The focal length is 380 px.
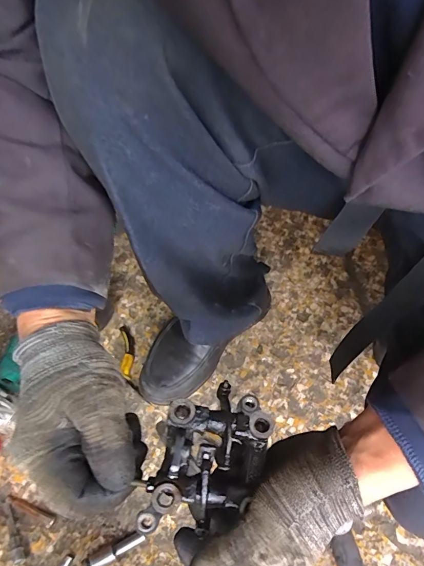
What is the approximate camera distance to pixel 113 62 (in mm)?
224

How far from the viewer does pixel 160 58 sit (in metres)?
0.22

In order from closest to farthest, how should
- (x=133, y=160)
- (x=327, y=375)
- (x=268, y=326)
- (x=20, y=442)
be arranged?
(x=20, y=442)
(x=133, y=160)
(x=327, y=375)
(x=268, y=326)

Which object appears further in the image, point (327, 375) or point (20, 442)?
point (327, 375)

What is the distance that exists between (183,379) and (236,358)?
0.339 ft

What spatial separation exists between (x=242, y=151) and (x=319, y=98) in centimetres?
8.4

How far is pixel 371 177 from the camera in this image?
0.701ft

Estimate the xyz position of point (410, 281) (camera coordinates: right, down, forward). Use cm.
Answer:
(17.4, 0.2, 32.1)

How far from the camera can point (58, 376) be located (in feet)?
0.72

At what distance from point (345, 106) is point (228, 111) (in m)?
0.08

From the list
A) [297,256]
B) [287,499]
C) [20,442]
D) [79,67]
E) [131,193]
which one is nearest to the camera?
[287,499]

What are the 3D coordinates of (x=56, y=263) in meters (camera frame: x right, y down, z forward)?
(-0.100, -0.008, 0.263)

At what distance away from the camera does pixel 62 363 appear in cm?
22.8

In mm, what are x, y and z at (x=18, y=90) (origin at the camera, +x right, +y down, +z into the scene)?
(-124, -118, 291)

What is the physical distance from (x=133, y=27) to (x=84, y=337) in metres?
0.17

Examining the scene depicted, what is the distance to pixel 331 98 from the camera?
0.625 feet

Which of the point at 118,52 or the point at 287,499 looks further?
the point at 118,52

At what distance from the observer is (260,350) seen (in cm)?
59.7

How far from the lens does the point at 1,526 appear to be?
457 mm

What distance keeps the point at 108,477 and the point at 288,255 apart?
57.7cm

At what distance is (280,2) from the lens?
0.16 m

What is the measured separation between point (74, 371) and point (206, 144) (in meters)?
0.16

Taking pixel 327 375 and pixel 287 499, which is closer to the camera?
pixel 287 499
